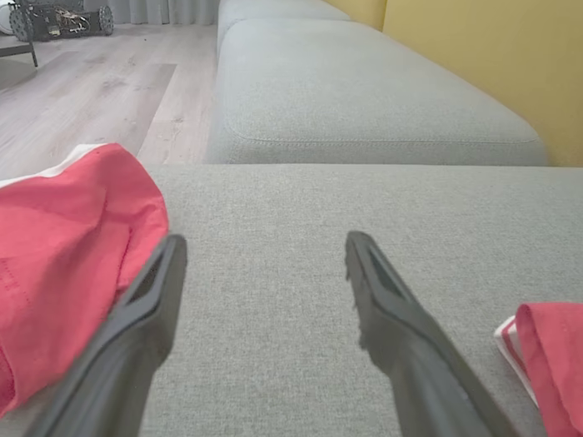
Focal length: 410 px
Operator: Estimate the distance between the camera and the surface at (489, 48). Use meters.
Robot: 0.92m.
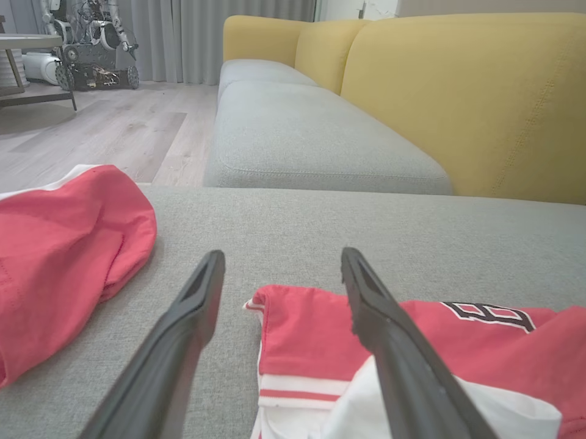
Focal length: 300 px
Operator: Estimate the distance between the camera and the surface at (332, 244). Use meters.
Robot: 0.32m.
